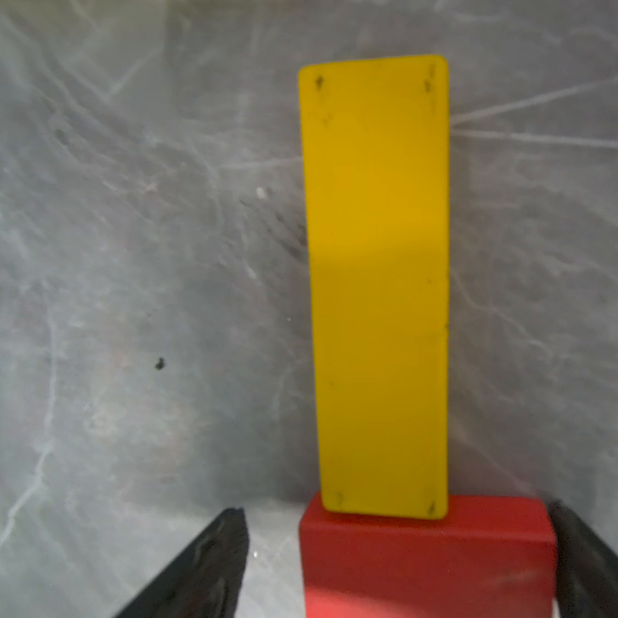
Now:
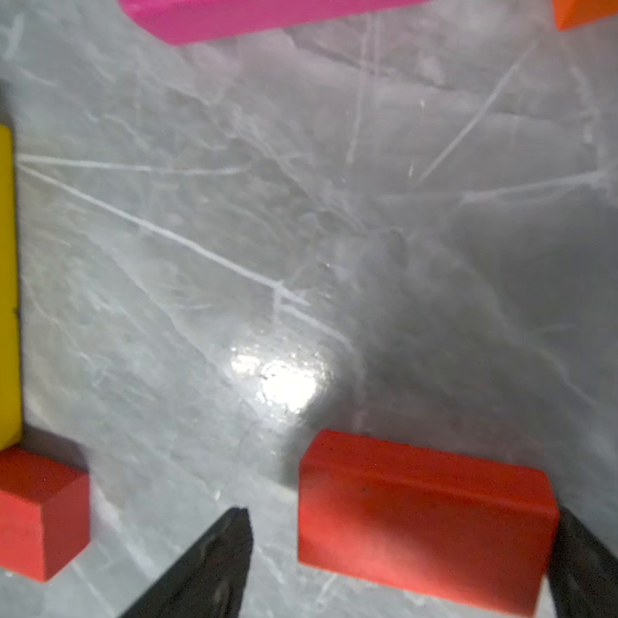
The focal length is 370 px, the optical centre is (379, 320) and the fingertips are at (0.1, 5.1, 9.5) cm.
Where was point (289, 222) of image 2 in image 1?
out of view
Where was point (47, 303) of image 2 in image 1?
[483, 290]
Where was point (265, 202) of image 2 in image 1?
out of view
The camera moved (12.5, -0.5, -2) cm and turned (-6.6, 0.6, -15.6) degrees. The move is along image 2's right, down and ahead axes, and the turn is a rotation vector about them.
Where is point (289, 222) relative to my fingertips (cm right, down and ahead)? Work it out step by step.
Match in image 1: out of view, so can't triangulate
Depth by eye ≈ 9.1 cm
Right of the camera = (x − centre x) × depth / focal length = (289 − 379) × 9.1 / 370 = -2.2 cm
Down from the camera = (y − centre y) × depth / focal length = (222 − 320) × 9.1 / 370 = -2.4 cm
From the fingertips = (right, down, depth) − fingertips = (-2.2, -2.4, 9.1) − (0.1, 5.1, 9.5) = (-2.3, -7.5, -0.4) cm
Between the fingers? no
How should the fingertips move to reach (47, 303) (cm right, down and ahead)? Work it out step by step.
Match in image 1: (483, 290)
Lens distortion: small
Without the rotation = (483, 290) rotated by (6.6, -0.6, 15.6) degrees = (490, 276)
Parallax in x = 490 − 47 = 443 px
Pixels from centre = 490 − 379 = 111 px
Depth = (focal length × move right − pixels from centre × move ahead) / parallax = (370 × 12.5 − 111 × (-2)) / 443 = (4625 − (-222)) / 443 = 4847 / 443 = 10.9 cm
Right of the camera = (x − centre x) × depth / focal length = (47 − 379) × 10.9 / 370 = -9.8 cm
Down from the camera = (y − centre y) × depth / focal length = (303 − 320) × 10.9 / 370 = -0.5 cm
From the fingertips = (right, down, depth) − fingertips = (-9.8, -0.5, 10.9) − (0.1, 5.1, 9.5) = (-9.9, -5.6, 1.4) cm
Between the fingers? no
